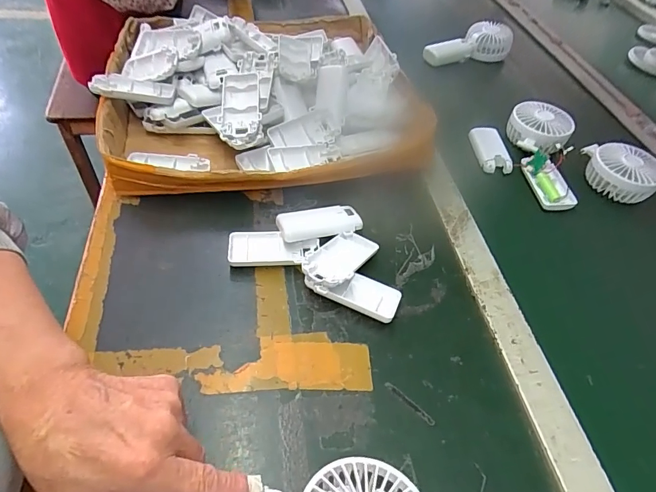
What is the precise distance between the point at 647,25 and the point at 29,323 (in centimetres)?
132.5

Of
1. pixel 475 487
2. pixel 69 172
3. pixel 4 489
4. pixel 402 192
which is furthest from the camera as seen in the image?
pixel 69 172

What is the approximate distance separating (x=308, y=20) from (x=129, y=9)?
0.29 meters

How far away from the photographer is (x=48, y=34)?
1806 millimetres

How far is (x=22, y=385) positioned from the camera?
232 millimetres

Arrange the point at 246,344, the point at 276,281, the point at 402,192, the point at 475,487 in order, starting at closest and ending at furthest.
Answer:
1. the point at 475,487
2. the point at 246,344
3. the point at 276,281
4. the point at 402,192

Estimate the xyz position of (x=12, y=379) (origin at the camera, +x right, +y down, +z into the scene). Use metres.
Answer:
(-0.178, 0.076, 0.232)

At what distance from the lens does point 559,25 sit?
1.10m

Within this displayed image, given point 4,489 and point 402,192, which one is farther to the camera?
point 402,192

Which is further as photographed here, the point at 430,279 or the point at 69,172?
the point at 69,172

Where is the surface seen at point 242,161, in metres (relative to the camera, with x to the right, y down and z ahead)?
(-0.107, -0.105, 0.516)

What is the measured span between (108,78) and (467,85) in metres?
0.64

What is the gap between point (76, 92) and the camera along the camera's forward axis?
916 millimetres

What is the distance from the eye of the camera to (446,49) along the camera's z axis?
77.3cm

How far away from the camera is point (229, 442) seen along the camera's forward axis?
0.33 metres

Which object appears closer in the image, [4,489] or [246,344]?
[4,489]

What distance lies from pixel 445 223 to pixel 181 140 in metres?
0.35

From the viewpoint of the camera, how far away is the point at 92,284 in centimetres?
40.0

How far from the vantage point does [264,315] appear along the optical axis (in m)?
0.40

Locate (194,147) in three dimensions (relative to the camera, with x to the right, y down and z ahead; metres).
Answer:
(-0.178, -0.131, 0.546)

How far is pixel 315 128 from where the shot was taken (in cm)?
53.3

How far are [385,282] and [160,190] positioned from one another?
27.2cm

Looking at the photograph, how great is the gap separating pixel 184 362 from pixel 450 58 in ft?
2.37
